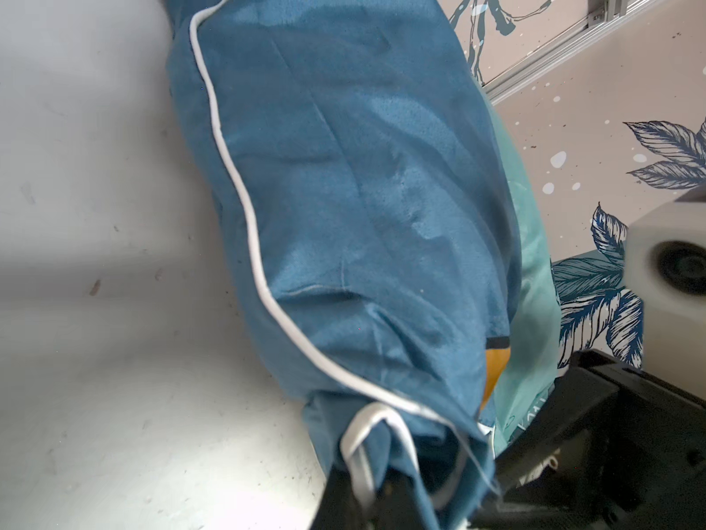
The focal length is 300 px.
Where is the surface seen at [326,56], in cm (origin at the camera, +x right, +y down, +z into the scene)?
(-1.3, -9.6, 14.5)

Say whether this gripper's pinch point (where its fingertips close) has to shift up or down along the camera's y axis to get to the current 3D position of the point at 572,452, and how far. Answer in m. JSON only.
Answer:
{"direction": "down", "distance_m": 0.031}

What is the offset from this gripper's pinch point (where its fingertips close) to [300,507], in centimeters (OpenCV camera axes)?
(-3.7, 9.9, 10.0)

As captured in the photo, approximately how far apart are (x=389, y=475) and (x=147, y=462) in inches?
5.39

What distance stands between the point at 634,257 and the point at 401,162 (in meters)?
0.10

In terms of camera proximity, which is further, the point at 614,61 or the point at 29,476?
the point at 614,61

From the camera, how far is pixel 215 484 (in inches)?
6.44

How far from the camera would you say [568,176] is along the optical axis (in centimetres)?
63.5

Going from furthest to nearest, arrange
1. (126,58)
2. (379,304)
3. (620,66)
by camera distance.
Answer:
(620,66) > (126,58) > (379,304)

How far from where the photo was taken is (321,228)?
10.4 cm

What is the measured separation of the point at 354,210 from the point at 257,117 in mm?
53

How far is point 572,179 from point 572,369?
657 mm

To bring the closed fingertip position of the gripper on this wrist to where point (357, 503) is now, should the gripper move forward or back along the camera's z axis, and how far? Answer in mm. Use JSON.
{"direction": "back", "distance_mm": 30}

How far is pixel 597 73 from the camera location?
61.1 cm

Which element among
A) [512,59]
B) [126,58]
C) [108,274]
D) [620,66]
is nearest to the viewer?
[108,274]

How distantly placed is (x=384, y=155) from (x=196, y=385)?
0.15 m

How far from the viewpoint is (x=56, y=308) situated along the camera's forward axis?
135 millimetres

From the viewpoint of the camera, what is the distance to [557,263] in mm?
640

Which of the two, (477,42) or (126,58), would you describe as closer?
(126,58)

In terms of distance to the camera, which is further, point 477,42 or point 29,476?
point 477,42

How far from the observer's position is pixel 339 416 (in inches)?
3.20

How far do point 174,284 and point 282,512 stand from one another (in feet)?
0.48

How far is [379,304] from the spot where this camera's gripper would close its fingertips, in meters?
0.04

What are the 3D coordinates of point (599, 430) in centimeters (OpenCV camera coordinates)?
(10.7, 6.7, 12.6)

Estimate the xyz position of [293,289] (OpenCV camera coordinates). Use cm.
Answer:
(-1.9, 0.7, 9.6)

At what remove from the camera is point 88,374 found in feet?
0.45

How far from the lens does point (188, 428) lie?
16.1 cm
